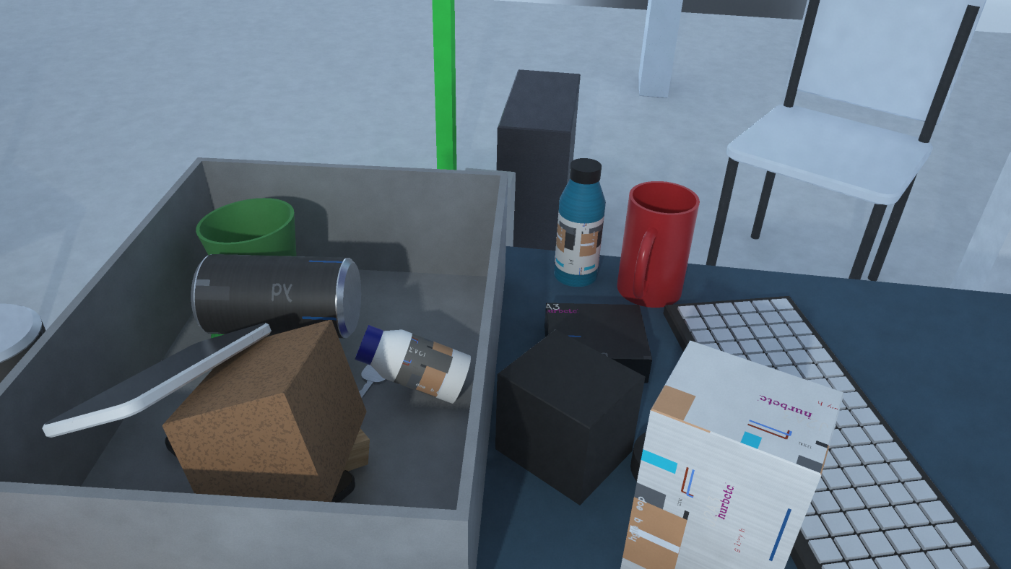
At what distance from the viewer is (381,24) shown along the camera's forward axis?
432.3 cm

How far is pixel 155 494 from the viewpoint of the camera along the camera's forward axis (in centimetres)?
40.7

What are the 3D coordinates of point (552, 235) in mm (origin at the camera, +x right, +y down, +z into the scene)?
(141, -148, 2271)

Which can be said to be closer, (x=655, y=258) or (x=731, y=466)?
(x=731, y=466)

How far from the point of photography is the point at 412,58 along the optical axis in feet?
12.679

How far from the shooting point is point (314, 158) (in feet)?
9.578

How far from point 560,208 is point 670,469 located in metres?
0.369

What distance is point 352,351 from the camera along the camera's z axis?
0.685m

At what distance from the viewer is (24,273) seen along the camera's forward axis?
2.254 meters

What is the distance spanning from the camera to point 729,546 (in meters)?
0.438

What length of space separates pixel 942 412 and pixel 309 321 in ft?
1.752

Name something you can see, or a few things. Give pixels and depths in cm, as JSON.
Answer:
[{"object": "box", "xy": [567, 414], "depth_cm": 52.1}]

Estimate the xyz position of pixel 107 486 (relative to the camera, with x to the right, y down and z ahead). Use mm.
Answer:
(-291, 147, 556)

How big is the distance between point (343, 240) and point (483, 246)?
142 mm

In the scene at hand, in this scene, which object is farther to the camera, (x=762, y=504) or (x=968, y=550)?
(x=968, y=550)

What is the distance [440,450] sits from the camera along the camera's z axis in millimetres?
592

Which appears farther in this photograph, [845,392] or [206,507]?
[845,392]

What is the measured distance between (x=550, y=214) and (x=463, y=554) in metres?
1.857
